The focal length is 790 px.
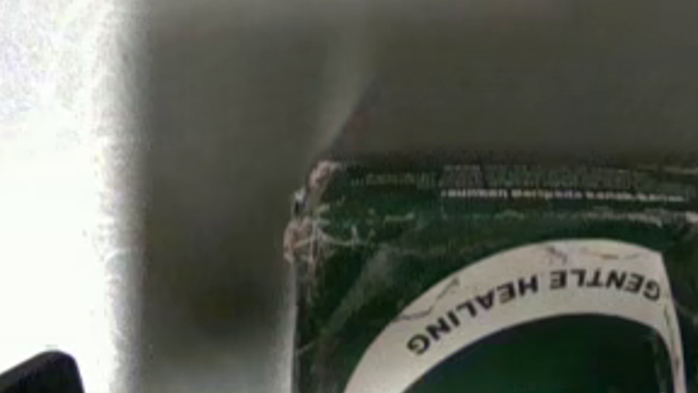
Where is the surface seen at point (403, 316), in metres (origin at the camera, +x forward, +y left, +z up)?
(0.088, -0.006, -0.013)

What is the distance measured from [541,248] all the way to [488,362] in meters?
0.014

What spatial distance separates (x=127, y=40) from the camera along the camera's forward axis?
0.106 metres

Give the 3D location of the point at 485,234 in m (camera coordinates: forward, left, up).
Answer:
(0.087, -0.015, -0.004)

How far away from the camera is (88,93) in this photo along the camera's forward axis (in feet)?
0.354

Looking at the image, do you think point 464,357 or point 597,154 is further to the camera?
point 597,154

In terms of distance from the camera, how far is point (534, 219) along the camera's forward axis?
8.6cm

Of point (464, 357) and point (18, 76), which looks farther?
point (18, 76)

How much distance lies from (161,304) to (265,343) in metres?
0.015

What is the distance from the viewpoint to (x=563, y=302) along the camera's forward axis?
86mm

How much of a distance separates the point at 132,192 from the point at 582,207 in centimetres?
6.0

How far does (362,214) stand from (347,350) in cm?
1.5

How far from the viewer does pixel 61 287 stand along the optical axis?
115 millimetres

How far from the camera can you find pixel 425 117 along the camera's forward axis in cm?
10.8

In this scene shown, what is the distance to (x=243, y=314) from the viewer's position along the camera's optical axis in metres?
0.115

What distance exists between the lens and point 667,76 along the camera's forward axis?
0.105 m

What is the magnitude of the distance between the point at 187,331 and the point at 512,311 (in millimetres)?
50

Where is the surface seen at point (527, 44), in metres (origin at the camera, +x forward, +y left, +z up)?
(0.105, -0.024, 0.021)

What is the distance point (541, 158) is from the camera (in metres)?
0.109
